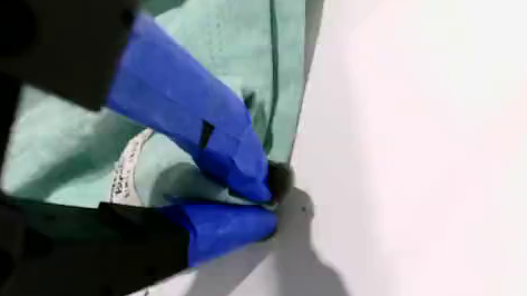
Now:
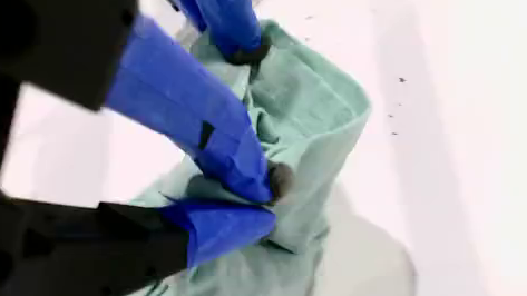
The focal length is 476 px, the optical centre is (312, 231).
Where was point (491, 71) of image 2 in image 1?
out of view
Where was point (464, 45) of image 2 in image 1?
out of view
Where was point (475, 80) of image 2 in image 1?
out of view
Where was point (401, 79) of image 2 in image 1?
out of view
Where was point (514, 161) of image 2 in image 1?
out of view
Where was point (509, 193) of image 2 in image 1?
out of view
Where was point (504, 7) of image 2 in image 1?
out of view
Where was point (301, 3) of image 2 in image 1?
out of view
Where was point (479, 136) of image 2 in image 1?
out of view
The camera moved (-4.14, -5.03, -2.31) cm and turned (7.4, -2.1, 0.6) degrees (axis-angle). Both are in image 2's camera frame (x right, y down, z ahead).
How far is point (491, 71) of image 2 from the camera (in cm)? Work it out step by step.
In image 1: out of view, so can't triangulate
Estimated depth ≈ 18.8 cm
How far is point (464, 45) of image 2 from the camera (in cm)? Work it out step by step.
In image 1: out of view, so can't triangulate
Estimated depth ≈ 20.0 cm
